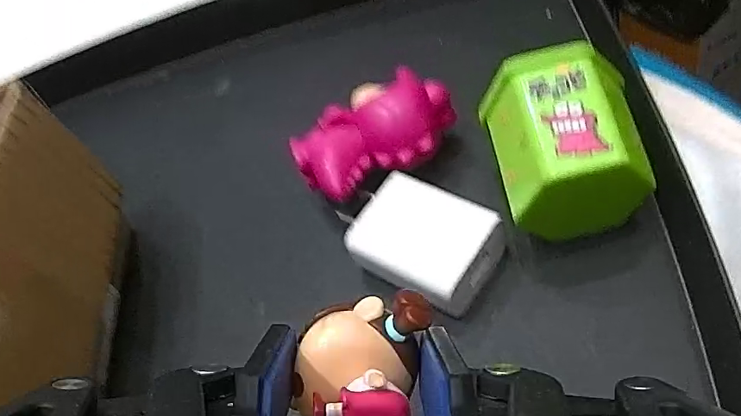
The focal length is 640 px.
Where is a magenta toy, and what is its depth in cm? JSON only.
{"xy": [395, 125], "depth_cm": 23.9}
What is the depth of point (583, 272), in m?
0.212
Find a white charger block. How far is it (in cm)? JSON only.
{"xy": [438, 245], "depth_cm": 21.4}
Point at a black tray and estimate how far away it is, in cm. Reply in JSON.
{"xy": [190, 105], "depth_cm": 32.7}
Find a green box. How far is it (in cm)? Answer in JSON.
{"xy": [554, 109], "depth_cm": 19.9}
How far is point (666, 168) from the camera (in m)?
0.201
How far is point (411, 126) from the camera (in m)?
0.238
